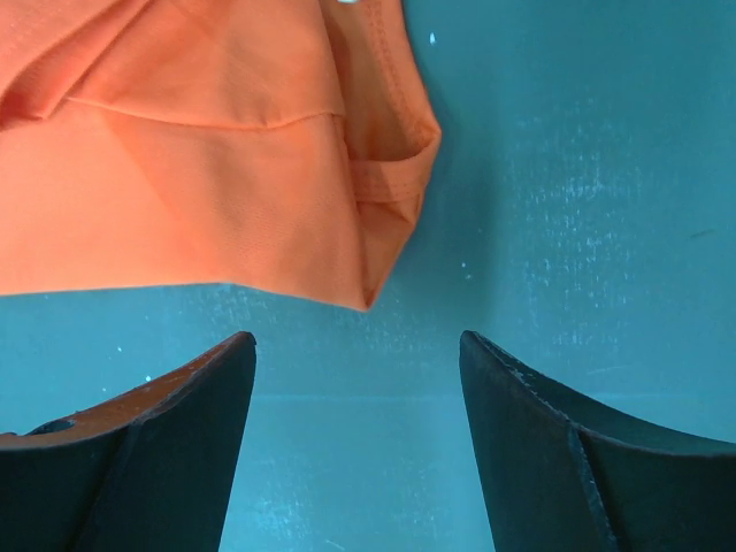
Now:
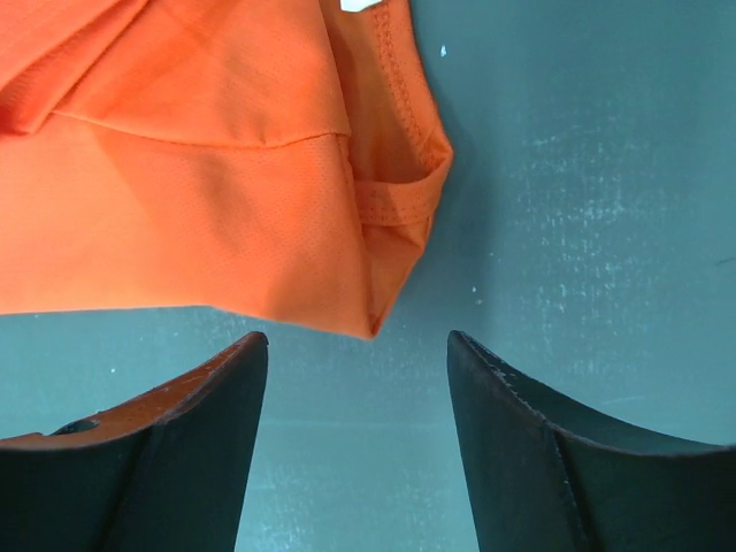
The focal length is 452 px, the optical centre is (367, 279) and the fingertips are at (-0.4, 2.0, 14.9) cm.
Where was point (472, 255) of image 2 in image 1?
[461, 232]
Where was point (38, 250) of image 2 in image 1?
[48, 231]
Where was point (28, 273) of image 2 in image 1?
[38, 254]
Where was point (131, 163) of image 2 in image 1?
[140, 146]
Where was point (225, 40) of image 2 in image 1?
[229, 29]
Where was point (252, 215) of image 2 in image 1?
[254, 192]
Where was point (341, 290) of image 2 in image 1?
[337, 263]
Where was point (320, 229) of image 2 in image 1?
[317, 204]
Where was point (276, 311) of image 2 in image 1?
[277, 283]
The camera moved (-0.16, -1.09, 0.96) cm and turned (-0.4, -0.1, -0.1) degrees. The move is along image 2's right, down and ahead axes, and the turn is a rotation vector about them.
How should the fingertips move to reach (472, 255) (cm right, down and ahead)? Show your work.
Match in image 1: (461, 232)
Lens distortion: small
With the camera's turn undone = (461, 232) rotated by (0.4, 0.1, 0.1) degrees = (462, 229)
Parallax in y = 229 − 255 = -26 px
Pixels from centre = 229 − 279 = -50 px
Depth = (focal length × move down − pixels from centre × move ahead) / parallax = (452 × (-1.09) − (-50) × 0.96) / (-26) = (-492.68 − (-48)) / (-26) = -444.68 / (-26) = 17.1 cm
Right of the camera = (x − centre x) × depth / focal length = (472 − 367) × 17.1 / 452 = 4.0 cm
Down from the camera = (y − centre y) × depth / focal length = (255 − 279) × 17.1 / 452 = -0.9 cm
Offset = (right, down, depth) − fingertips = (4.0, -0.9, 17.1) − (-0.4, 2.0, 14.9) = (4.4, -2.9, 2.2) cm
Is that point where the fingertips would close? no
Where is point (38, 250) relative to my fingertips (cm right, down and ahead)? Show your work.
Match in image 1: (48, 231)
Lens distortion: small
With the camera's turn undone = (48, 231) rotated by (0.4, 0.1, 0.1) degrees = (49, 227)
Parallax in y = 227 − 250 = -23 px
Pixels from centre = 227 − 279 = -52 px
Depth = (focal length × move down − pixels from centre × move ahead) / parallax = (452 × (-1.09) − (-52) × 0.96) / (-23) = (-492.68 − (-49.92)) / (-23) = -442.76 / (-23) = 19.3 cm
Right of the camera ≈ -14.3 cm
Down from the camera ≈ -1.3 cm
Offset = (right, down, depth) − fingertips = (-14.3, -1.3, 19.3) − (-0.4, 2.0, 14.9) = (-13.9, -3.3, 4.4) cm
Is that point where the fingertips would close? no
